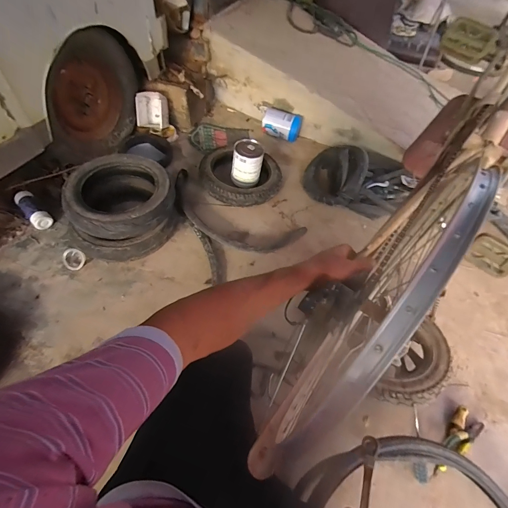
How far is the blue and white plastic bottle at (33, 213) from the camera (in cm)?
112.8
